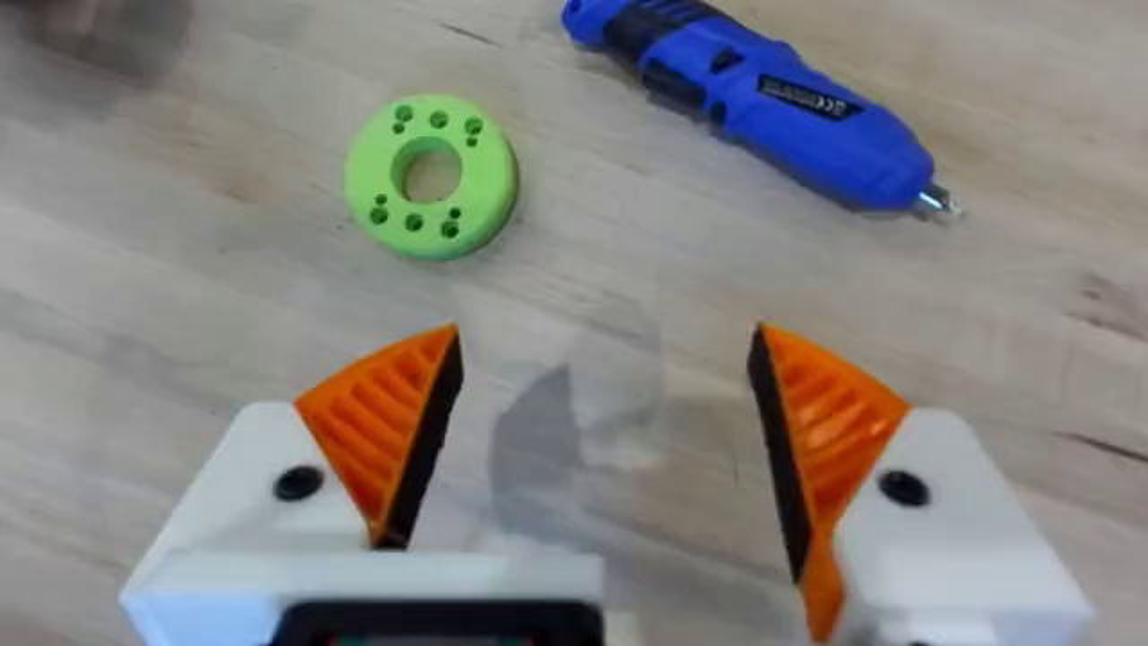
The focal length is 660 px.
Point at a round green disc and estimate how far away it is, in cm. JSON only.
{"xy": [433, 230], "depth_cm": 34.1}
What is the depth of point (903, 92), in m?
0.359
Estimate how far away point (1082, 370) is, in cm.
33.3
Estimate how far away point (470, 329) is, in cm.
35.3
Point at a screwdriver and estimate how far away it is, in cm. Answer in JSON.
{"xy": [730, 74], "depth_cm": 32.5}
